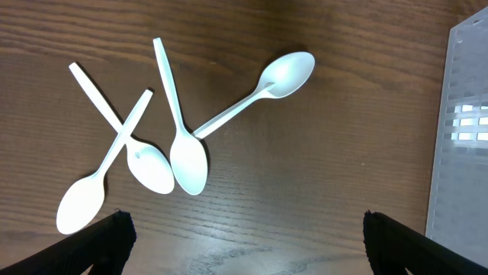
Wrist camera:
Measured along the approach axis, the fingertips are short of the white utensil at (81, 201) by 12.9 centimeters.
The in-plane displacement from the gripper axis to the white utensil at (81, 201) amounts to 17.1 centimeters left and 9.9 centimeters down.
